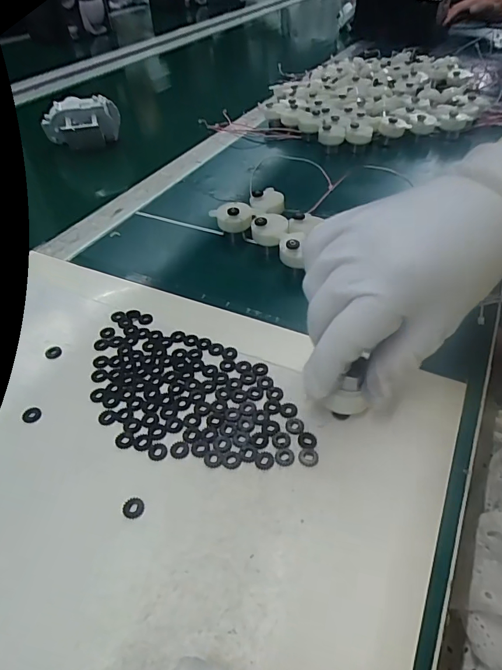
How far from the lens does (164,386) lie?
10.89 inches

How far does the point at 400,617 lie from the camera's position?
0.18 meters

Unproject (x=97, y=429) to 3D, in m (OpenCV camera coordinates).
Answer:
(-0.092, 0.056, 0.255)

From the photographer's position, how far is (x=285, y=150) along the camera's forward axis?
55.8 cm

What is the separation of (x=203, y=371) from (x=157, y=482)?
0.08 meters

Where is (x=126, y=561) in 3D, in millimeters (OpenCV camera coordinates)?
(-59, 108, 202)

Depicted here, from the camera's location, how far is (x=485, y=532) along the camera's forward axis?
287mm

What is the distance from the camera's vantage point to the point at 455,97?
0.58m

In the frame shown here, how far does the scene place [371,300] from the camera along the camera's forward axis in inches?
8.03

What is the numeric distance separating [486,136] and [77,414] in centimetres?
58.3

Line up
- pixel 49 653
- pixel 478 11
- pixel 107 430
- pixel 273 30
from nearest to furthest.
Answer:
pixel 49 653 → pixel 107 430 → pixel 478 11 → pixel 273 30

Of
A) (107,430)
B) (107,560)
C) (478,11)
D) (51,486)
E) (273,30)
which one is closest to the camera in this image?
(107,560)

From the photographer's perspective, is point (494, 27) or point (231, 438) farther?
point (494, 27)

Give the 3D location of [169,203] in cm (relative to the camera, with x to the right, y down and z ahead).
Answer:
(-8.5, -13.7, 45.0)

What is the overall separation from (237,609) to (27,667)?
89 mm

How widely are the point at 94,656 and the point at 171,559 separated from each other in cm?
4.6

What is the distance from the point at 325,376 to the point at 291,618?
11.3 cm

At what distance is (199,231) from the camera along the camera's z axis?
1.373 ft

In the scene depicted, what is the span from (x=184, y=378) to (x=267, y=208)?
191mm

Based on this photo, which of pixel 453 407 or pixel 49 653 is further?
pixel 453 407

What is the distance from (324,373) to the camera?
0.23 m

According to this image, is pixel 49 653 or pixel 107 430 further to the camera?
pixel 107 430

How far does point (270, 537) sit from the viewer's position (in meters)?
0.21
